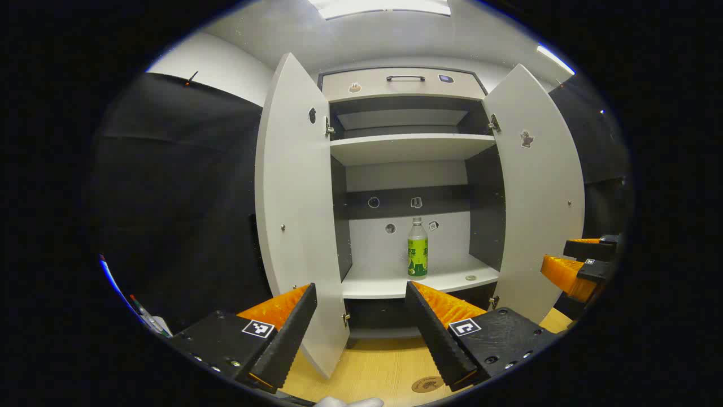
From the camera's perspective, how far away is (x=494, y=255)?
38.7 cm

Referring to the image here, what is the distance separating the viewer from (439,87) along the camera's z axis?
368 mm

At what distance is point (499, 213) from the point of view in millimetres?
372

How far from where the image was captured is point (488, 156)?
392mm

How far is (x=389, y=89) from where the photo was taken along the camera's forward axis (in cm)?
37.5

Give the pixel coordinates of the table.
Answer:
(367, 367)

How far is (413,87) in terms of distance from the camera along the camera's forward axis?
371 mm

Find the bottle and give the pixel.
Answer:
[417,247]
